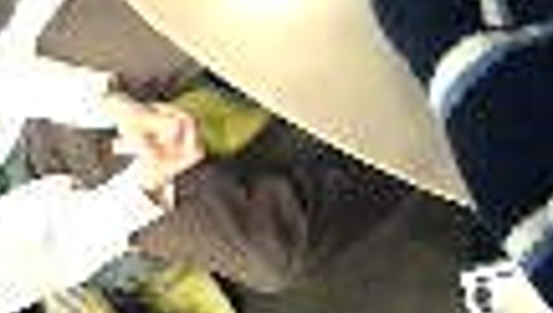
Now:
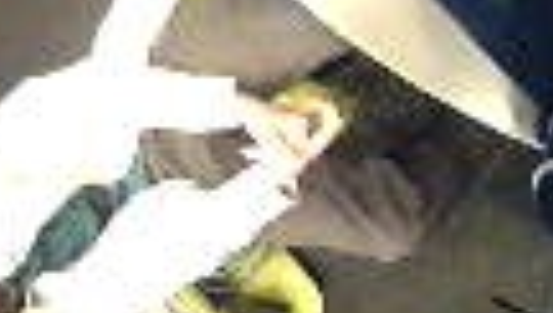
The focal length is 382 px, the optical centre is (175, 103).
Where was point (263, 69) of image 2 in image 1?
[146, 69]
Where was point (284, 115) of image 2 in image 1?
[154, 118]
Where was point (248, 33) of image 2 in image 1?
[133, 30]
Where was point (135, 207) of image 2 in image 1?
[13, 197]
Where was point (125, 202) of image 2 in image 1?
[3, 191]
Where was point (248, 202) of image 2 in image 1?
[124, 206]
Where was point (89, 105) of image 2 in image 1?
out of view
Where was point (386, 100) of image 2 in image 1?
hidden
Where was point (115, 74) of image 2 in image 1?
out of view
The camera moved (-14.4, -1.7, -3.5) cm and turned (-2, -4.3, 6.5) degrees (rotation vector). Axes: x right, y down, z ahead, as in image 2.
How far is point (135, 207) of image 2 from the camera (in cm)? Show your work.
Match in image 1: (13, 197)
Lens distortion: too large to triangulate
Depth by eye ≈ 68.8 cm
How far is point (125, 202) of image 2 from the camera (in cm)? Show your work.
Match in image 1: (3, 191)
Lens distortion: too large to triangulate
Depth by eye ≈ 69.7 cm
